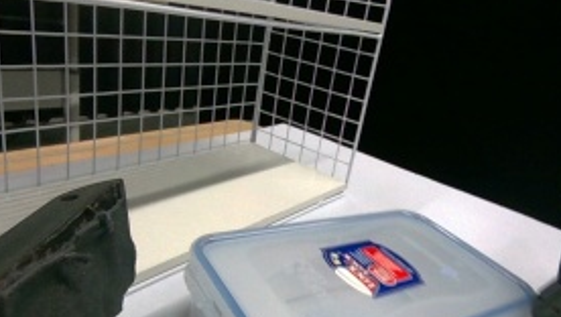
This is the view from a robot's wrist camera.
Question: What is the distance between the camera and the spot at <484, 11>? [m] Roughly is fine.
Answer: 1.16

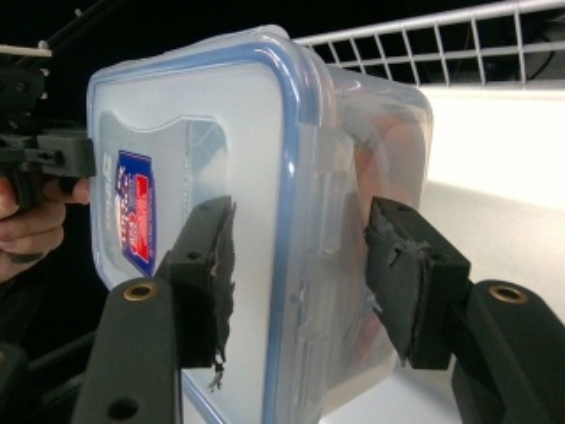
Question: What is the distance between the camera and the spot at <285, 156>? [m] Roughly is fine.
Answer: 0.09

